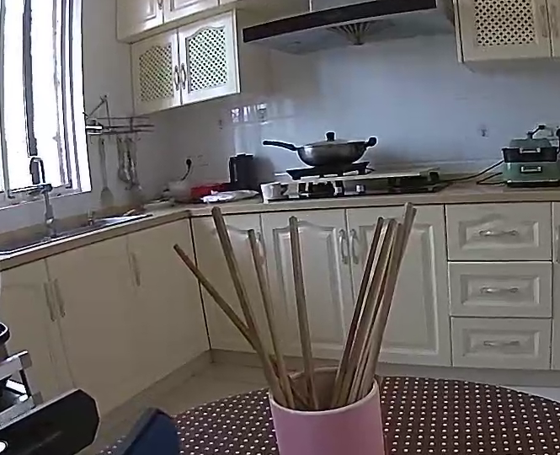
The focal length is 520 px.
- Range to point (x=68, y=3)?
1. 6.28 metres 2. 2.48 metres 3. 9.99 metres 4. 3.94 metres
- 2. 2.48 metres
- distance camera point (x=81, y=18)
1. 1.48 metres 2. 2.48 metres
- 2. 2.48 metres
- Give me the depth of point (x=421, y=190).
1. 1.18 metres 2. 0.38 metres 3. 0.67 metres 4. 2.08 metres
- 4. 2.08 metres
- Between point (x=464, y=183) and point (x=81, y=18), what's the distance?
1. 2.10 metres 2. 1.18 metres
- 1. 2.10 metres
